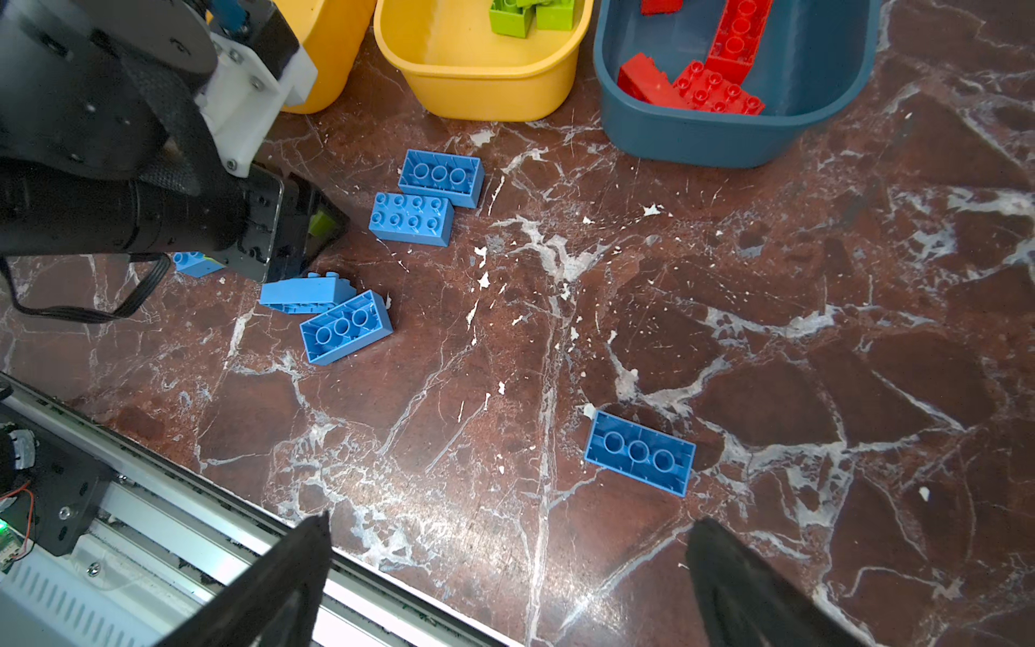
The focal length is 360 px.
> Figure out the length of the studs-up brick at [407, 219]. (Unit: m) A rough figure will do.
0.07
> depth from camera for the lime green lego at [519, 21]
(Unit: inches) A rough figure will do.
12
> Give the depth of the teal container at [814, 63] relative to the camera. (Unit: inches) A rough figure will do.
10
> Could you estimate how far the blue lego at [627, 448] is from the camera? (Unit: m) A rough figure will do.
0.25
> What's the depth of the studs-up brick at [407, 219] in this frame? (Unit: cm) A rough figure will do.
29
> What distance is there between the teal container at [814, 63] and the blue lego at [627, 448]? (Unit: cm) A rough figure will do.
29
